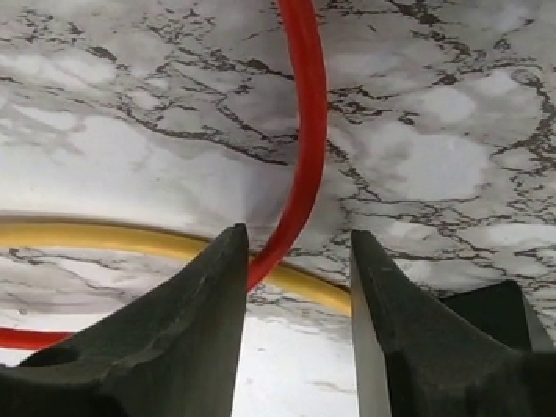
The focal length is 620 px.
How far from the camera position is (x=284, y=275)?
167 mm

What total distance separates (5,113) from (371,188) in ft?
0.280

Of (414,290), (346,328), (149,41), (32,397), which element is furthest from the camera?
(346,328)

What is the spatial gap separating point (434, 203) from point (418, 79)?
0.119 ft

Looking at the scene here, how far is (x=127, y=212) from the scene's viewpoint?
0.161 metres

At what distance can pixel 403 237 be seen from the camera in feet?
0.510

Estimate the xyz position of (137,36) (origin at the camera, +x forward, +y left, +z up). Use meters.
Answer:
(0.122, 0.028, 0.034)

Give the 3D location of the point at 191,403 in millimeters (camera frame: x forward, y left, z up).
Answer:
(89, 12, -27)

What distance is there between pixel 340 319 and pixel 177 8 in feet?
0.347

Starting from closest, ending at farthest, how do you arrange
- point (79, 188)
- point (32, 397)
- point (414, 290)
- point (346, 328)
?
point (32, 397) → point (414, 290) → point (79, 188) → point (346, 328)

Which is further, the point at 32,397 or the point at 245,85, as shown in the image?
the point at 245,85

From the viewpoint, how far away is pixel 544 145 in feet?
0.419

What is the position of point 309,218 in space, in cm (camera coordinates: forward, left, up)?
(15.5, -0.8, -0.2)

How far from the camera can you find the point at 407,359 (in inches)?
2.83

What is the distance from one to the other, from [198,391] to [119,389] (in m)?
0.034

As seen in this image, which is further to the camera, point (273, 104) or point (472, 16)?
point (273, 104)

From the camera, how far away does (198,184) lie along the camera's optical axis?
0.494 feet

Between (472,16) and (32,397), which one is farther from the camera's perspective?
(472,16)

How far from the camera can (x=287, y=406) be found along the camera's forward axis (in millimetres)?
231

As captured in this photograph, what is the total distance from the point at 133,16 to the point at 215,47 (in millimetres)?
17

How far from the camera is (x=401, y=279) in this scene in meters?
0.107

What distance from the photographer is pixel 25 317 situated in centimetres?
20.6

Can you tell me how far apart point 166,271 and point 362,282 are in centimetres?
8.5
